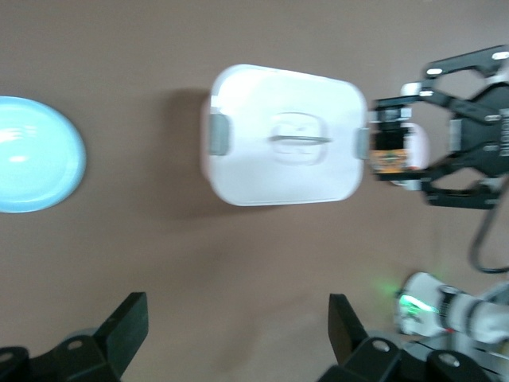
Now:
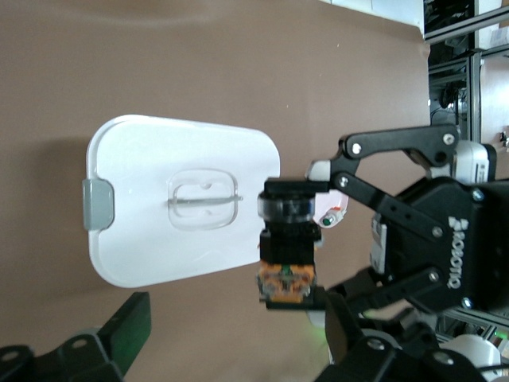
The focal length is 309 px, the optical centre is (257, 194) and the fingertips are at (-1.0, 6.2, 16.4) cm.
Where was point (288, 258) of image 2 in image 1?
[392, 144]
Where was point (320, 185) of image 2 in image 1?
[411, 97]
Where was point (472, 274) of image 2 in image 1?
out of view
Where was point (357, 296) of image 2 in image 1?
[437, 167]
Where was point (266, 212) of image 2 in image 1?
[375, 118]
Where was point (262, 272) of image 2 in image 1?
[373, 156]
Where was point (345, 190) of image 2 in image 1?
[428, 99]
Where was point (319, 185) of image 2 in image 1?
[410, 98]
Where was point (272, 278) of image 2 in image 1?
[379, 159]
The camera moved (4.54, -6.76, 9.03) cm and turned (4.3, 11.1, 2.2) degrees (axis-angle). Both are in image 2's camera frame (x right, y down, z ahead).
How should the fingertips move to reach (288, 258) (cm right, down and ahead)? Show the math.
In image 1: (392, 144)
Lens distortion: small
With the camera's turn undone = (392, 144) rotated by (-4.3, -11.1, -2.2) degrees = (323, 166)
Shift in y = 166 - 258 = -92 px
Pixels from centre = 166 - 194 = -28 px
Depth = (focal length * move down - pixels from centre * move ahead) / shift = (309 * (-6.76) - (-28) * 9.03) / (-92) = (-2088.84 - (-252.84)) / (-92) = -1836 / (-92) = 20.0 cm
Right of the camera = (x - centre x) * depth / focal length = (288 - 257) * 20.0 / 309 = 2.0 cm
Down from the camera = (y - centre y) * depth / focal length = (258 - 194) * 20.0 / 309 = 4.1 cm
From the fingertips = (right, down, depth) - fingertips = (2.0, 4.1, 20.0) - (-1.0, 6.2, 16.4) = (3.0, -2.1, 3.6) cm
Between the fingers? no
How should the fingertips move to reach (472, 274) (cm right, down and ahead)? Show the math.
In image 1: out of view, so can't triangulate
Depth ≈ 18.9 cm
Right of the camera ≈ 13.4 cm
Down from the camera ≈ 4.9 cm
From the fingertips = (right, down, depth) - fingertips = (13.4, 4.9, 18.9) - (-1.0, 6.2, 16.4) = (14.4, -1.3, 2.5) cm
Between the fingers? no
